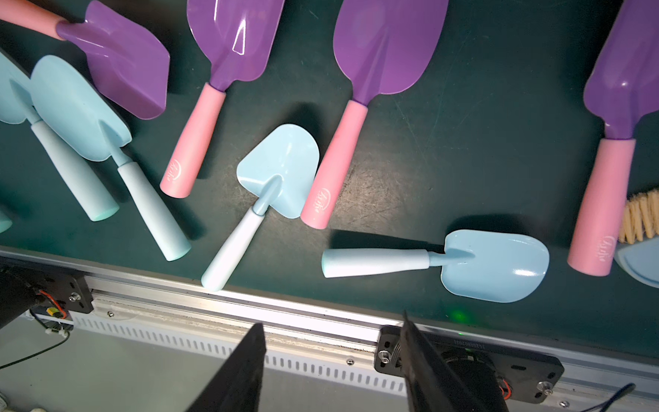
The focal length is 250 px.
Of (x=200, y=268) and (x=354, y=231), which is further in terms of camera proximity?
(x=200, y=268)

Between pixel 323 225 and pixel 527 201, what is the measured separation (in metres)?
0.178

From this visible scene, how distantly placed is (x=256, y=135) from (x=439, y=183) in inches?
6.69

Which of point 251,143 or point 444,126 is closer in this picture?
point 444,126

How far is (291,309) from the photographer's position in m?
0.317

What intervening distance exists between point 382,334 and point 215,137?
272 mm

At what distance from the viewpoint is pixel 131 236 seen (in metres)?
0.305

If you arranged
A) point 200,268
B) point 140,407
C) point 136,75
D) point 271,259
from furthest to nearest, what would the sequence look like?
point 140,407 > point 200,268 > point 271,259 > point 136,75

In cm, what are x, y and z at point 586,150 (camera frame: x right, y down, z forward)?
(20.0, -4.0, 19.6)

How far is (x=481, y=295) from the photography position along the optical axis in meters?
0.244

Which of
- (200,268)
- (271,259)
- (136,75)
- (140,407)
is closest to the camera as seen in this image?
(136,75)

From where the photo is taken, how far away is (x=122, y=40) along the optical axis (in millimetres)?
200

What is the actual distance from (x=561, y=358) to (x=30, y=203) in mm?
649

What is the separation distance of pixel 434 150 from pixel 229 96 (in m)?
0.182

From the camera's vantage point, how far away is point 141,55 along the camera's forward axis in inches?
7.88

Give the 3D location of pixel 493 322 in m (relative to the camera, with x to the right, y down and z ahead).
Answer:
(0.181, 0.119, 0.280)

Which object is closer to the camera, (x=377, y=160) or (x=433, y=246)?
(x=377, y=160)

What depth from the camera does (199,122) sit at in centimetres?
21.1

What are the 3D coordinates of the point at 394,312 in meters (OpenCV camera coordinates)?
(0.075, 0.115, 0.295)

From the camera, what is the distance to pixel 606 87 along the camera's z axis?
0.169 meters

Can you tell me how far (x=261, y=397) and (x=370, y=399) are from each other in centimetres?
17.5

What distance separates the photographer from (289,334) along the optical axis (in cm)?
33.5

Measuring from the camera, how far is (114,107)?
23.6 cm
